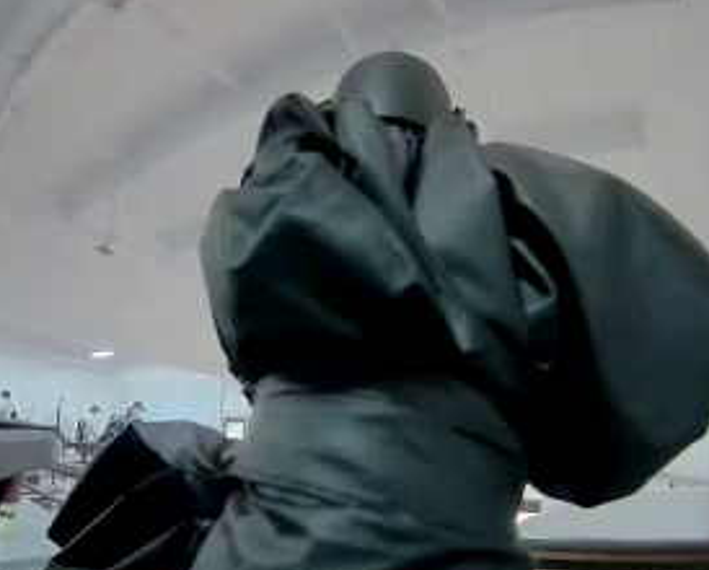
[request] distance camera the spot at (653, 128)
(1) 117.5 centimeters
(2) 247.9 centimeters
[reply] 2
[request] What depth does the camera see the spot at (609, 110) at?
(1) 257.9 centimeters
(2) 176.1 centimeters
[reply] 1
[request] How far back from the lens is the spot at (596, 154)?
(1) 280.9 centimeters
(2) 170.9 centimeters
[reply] 1
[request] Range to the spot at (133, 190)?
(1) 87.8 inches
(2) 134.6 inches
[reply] 2
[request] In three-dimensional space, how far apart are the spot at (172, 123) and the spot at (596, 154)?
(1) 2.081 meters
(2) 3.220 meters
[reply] 2
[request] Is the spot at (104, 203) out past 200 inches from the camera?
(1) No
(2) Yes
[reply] 1
